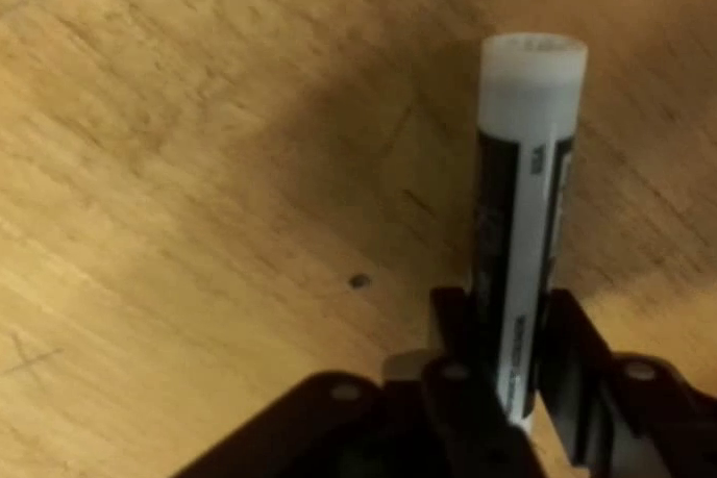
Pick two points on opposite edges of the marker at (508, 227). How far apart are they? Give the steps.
True size ~ 1.6 cm
Edges: (476, 224), (559, 232)
Size in pixels = sqrt((559 - 476)**2 + (232 - 224)**2) = 83 px
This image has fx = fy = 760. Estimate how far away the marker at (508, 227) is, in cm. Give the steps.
Distance = focal length * true size / size in pixels = 760 * 1.6 / 83 = 14.7 cm
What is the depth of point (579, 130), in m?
0.163
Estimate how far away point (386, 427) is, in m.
0.120
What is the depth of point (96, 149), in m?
0.163
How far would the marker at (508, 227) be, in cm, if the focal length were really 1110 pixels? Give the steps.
Distance = focal length * true size / size in pixels = 1110 * 1.6 / 83 = 21.4 cm
